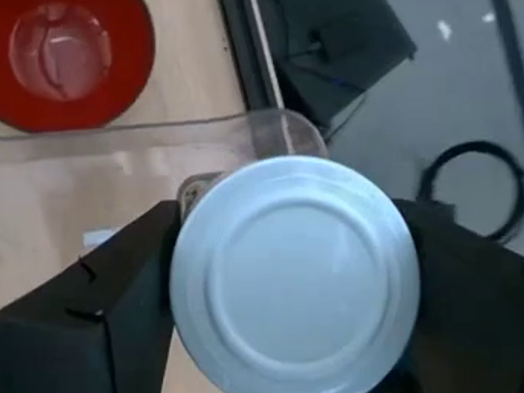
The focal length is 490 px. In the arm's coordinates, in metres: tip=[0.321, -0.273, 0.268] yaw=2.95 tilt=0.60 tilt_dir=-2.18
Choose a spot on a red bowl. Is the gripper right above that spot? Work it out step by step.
Red bowl: at (52, 32)
Where the gripper would land: (283, 216)
Gap right in the picture ≈ -0.075 m
Gap up in the picture ≈ 0.120 m
Picture right, in the arm's axes = (cos(yaw), sin(yaw)) = (cos(2.95), sin(2.95)) = (-0.982, 0.190)
Picture up, in the arm's axes = (-sin(yaw), cos(yaw)) = (-0.190, -0.982)
Move = gap right * picture right + gap up * picture up = -0.075 * (-0.982, 0.190) + 0.120 * (-0.190, -0.982) = (0.051, -0.132) m
New position = tip + move = (0.321, -0.273) + (0.051, -0.132) = (0.372, -0.405) m
Distance to move = sqrt(0.051^2 + (-0.132)^2) = 0.142 m
Lined up (within 0.02 m)? 0.142 >= 0.02, so no
